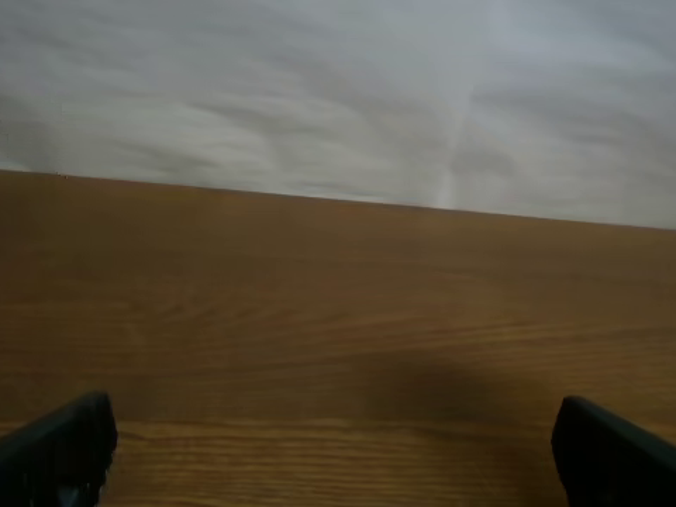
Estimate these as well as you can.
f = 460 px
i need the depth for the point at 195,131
0.595 m
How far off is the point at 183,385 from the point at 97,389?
0.058 m
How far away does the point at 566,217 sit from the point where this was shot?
0.729 m
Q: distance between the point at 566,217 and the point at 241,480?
0.653 m
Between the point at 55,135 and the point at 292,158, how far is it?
0.306 m
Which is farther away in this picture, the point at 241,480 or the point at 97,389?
the point at 97,389
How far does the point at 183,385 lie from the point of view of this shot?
0.326 m
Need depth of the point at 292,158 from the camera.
0.628 m
